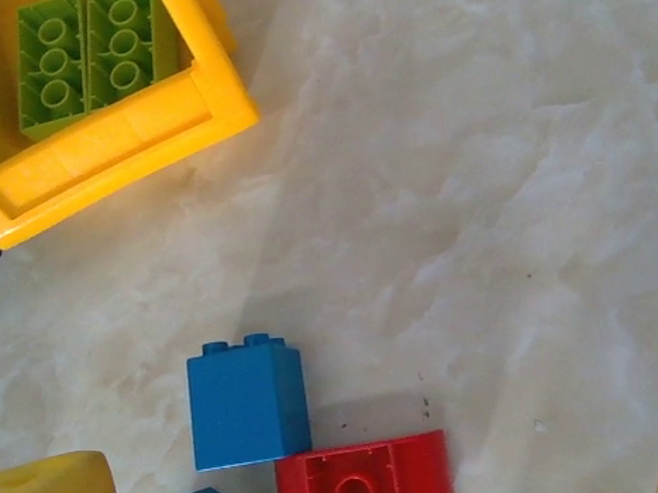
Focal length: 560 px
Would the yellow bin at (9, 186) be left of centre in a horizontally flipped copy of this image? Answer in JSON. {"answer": "no"}
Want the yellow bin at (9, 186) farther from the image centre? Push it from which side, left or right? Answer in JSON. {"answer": "right"}
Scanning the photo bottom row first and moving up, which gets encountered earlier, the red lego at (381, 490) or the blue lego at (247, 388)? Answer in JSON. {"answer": "the red lego"}
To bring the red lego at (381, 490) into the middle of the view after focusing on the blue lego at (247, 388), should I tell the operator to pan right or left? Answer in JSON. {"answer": "right"}
